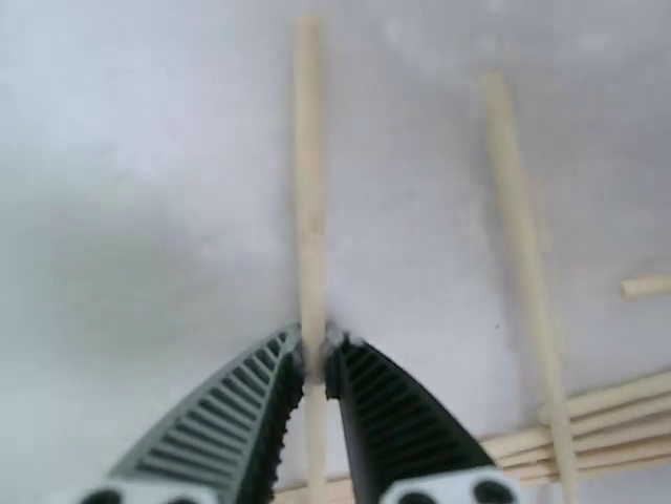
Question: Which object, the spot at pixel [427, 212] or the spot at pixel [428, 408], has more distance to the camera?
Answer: The spot at pixel [427, 212].

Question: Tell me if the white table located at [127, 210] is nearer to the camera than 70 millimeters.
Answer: No.

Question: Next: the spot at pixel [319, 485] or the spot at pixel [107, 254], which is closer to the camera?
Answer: The spot at pixel [107, 254].

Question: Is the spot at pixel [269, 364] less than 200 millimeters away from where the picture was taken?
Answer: Yes.

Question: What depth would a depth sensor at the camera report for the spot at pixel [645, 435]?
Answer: Roughly 175 millimeters.

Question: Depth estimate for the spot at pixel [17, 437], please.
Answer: Roughly 158 millimeters.

